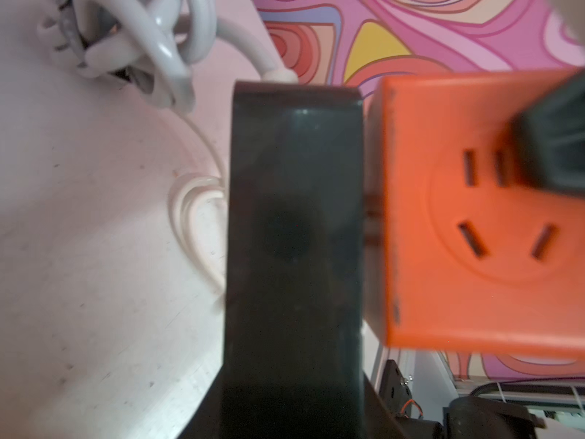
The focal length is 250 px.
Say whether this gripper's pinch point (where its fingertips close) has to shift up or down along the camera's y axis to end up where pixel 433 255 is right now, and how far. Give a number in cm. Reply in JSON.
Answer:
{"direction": "up", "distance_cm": 4.2}

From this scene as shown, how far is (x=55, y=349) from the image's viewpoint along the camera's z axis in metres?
0.122

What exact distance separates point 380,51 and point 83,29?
42.8cm

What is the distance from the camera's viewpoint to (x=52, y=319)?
0.124m

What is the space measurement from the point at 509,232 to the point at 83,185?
0.670ft

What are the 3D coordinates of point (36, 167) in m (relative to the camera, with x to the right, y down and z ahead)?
(-0.146, -0.028, 0.136)

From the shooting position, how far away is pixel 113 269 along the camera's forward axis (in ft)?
0.491

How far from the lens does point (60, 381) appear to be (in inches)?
4.74

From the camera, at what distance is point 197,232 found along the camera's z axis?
0.652 feet

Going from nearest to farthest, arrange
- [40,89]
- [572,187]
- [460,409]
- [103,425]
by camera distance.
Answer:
[572,187] → [103,425] → [40,89] → [460,409]

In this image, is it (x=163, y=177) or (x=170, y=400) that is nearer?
(x=170, y=400)

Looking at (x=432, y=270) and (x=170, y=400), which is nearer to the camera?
(x=432, y=270)

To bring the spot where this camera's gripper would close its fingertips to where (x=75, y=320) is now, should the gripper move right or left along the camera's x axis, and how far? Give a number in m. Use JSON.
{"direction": "left", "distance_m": 0.116}

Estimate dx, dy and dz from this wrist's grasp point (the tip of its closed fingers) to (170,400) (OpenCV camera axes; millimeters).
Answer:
(-74, 56, 56)

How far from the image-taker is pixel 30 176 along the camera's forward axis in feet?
0.437

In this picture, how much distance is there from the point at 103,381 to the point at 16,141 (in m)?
0.134

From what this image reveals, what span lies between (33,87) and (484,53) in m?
0.506

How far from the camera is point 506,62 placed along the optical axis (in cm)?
34.8

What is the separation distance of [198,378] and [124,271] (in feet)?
0.275

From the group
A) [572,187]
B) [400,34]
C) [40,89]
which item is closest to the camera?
[572,187]

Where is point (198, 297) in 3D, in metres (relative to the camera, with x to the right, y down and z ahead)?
(-0.071, 0.055, 0.184)

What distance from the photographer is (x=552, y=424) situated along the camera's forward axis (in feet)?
0.745

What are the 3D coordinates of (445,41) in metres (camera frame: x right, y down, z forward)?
(0.231, -0.252, 0.371)

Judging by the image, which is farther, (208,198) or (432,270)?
(208,198)

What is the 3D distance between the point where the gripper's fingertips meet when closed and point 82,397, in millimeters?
115

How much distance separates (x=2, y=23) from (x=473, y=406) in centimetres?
47.3

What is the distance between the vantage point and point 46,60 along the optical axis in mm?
154
